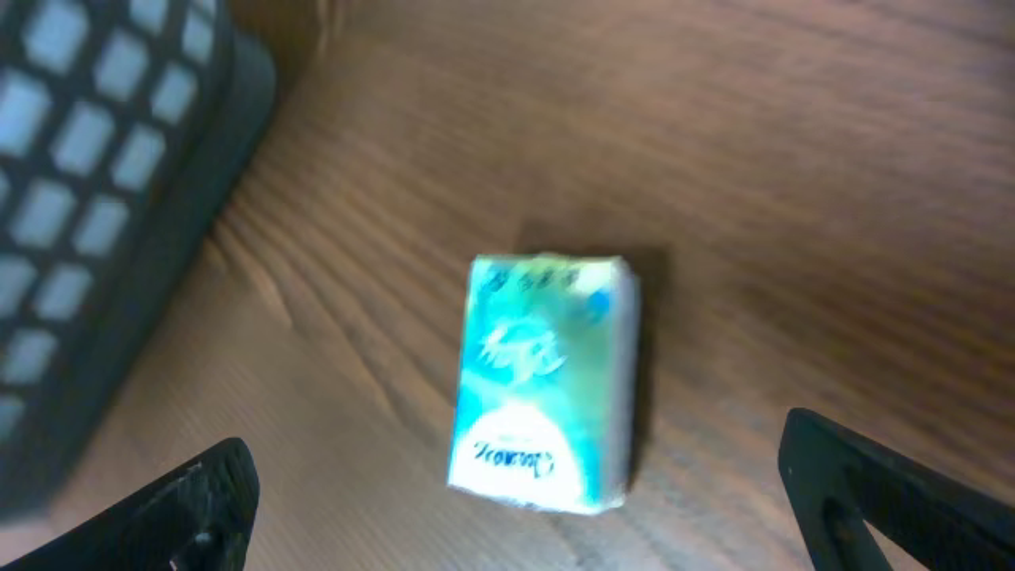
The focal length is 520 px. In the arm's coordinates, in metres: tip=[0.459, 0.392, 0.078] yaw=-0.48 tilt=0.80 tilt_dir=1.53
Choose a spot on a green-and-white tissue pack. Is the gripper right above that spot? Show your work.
Green-and-white tissue pack: at (541, 438)
Going straight down, the gripper lands at: (584, 457)
Offset right in the picture ≈ -0.012 m
Offset up in the picture ≈ 0.005 m
Picture right, in the arm's axes = (cos(yaw), sin(yaw)) = (cos(-0.48), sin(-0.48)) = (0.887, -0.462)
Picture up, in the arm's axes = (-sin(yaw), cos(yaw)) = (0.462, 0.887)
Move = offset right × picture right + offset up × picture up = -0.012 × (0.887, -0.462) + 0.005 × (0.462, 0.887) = (-0.008, 0.010) m
Target = tip + move = (0.459, 0.392) + (-0.008, 0.010) = (0.451, 0.402) m
Distance to move = √((-0.008)² + 0.010²) = 0.013 m
Lined up (within 0.02 m)? 0.013 < 0.02, so yes
